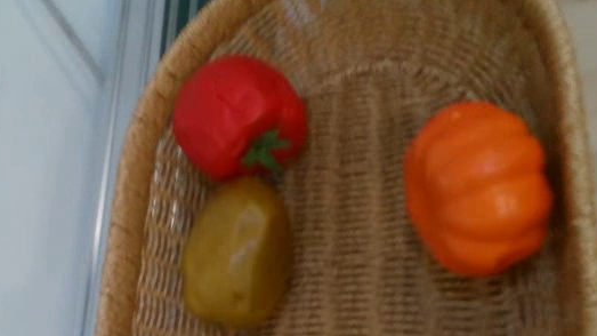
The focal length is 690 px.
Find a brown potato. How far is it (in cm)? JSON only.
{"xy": [238, 250], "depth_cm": 38.5}
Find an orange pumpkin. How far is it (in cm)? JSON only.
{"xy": [478, 188], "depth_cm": 30.8}
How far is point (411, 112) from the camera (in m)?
0.42
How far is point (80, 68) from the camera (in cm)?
63.5
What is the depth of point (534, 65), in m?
0.35
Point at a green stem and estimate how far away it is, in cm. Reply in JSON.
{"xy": [263, 150], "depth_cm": 42.0}
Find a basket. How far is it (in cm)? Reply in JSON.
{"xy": [121, 311], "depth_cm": 40.1}
